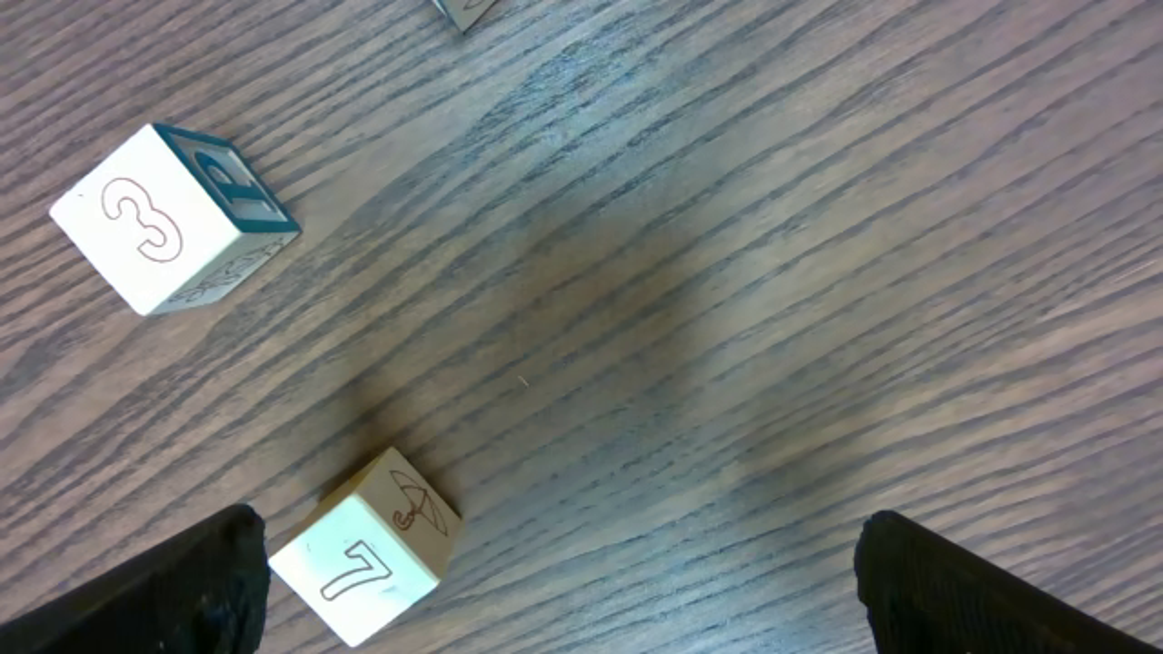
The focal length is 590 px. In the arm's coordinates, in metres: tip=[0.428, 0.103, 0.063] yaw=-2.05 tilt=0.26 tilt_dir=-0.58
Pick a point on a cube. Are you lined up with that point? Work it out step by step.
Cube: pixel (175, 220)
Spot straight below the gripper: (570, 411)
Gap right in the image: about -0.083 m
Gap up in the image: about 0.051 m
Image right, in the arm's axes = (cos(yaw), sin(yaw)) = (cos(-2.05), sin(-2.05)) = (-0.461, -0.887)
Image up, in the arm's axes = (-sin(yaw), cos(yaw)) = (0.887, -0.461)
Move = gap right * image right + gap up * image up = -0.083 * (-0.461, -0.887) + 0.051 * (0.887, -0.461) = (0.084, 0.050) m
Goal = tip + move = (0.428, 0.103) + (0.084, 0.050) = (0.512, 0.153) m
Distance to move = sqrt(0.084^2 + 0.050^2) = 0.098 m
Lined up (within 0.02 m)? 0.098 >= 0.02, so no
